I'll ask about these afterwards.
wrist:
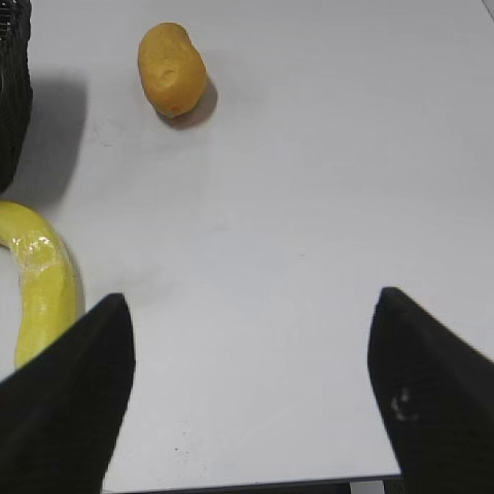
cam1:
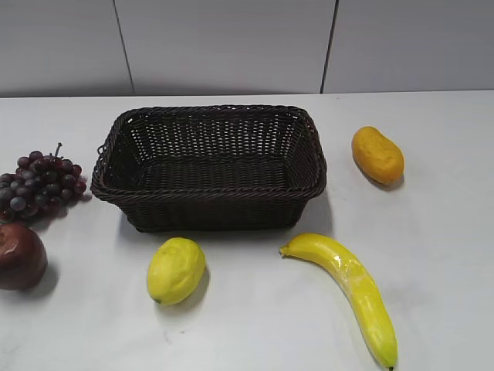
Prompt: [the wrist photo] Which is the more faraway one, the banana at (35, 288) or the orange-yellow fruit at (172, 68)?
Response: It would be the orange-yellow fruit.

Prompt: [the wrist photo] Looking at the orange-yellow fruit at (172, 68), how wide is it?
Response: About 5.9 cm, judging by the image.

